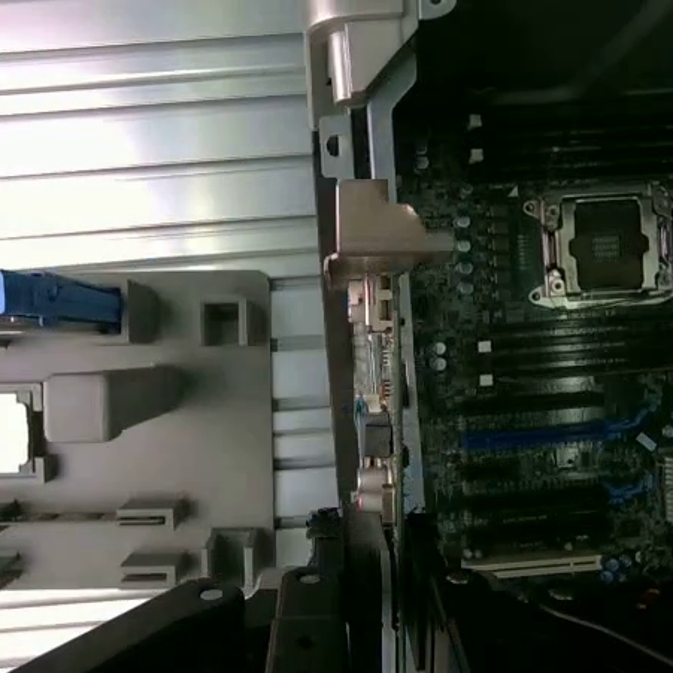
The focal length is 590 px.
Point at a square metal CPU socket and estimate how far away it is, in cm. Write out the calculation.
Location: (605, 235)
Endpoints: (542, 250), (671, 241)
Span in the image = sqrt((671 - 542)**2 + (250 - 241)**2) = 129 px
Physical span ~ 8.3 cm
Distance = focal length * physical span / span in the image = 590 * 8.3 / 129 = 38.0 cm
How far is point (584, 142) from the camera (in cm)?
36.4
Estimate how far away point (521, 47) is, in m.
0.296
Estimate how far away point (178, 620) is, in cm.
9.1
